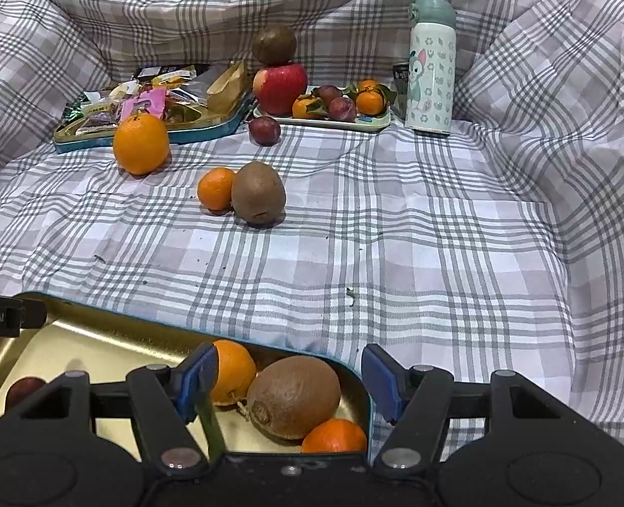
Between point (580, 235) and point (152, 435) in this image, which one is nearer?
point (152, 435)

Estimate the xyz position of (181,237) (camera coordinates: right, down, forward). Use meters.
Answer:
(-0.118, -0.015, 0.326)

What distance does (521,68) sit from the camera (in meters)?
0.372

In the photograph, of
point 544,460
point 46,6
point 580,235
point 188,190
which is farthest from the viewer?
point 46,6

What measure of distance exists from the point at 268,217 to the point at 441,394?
262 millimetres

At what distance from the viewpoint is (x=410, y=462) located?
5.5 centimetres

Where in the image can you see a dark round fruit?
(26, 390)

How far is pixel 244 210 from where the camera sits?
317 mm

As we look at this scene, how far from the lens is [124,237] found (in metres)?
0.328

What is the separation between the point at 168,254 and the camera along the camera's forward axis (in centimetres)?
31.1

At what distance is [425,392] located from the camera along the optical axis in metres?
0.080

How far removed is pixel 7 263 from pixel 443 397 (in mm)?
417

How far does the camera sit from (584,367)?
245 millimetres

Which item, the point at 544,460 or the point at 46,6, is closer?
the point at 544,460

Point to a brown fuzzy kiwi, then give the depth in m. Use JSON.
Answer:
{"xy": [292, 397], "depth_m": 0.205}

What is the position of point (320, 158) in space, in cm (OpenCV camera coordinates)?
(1.0, -10.9, 42.2)

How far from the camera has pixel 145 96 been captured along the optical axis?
1.499 ft

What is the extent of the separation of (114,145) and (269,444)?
13.99 inches

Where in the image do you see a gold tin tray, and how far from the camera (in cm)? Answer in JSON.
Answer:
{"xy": [33, 347], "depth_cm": 24.7}

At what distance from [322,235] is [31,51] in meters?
0.568
